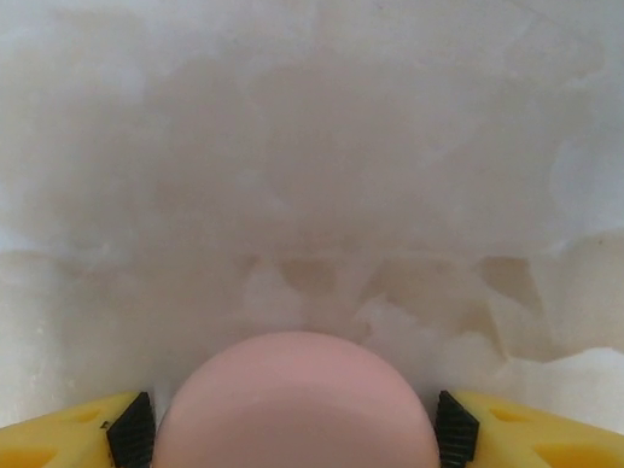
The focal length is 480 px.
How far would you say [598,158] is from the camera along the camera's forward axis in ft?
0.275

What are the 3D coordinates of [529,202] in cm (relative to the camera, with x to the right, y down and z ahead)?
(3.8, -0.6, 8.5)

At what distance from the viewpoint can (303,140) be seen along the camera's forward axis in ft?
0.266

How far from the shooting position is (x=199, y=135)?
80mm

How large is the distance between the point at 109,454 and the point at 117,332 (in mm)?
23

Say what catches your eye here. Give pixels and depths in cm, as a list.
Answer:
- charging case (296, 425): 7.3 cm

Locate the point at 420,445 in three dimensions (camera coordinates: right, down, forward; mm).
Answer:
(18, 34, 77)

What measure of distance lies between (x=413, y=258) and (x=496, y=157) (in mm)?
23

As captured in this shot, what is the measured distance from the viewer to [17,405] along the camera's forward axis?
90 millimetres

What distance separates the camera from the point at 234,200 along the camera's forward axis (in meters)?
0.083

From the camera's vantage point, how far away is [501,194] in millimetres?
85

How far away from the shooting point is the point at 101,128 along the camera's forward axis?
0.260 ft

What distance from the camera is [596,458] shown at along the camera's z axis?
0.069m

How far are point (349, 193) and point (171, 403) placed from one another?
0.156 ft
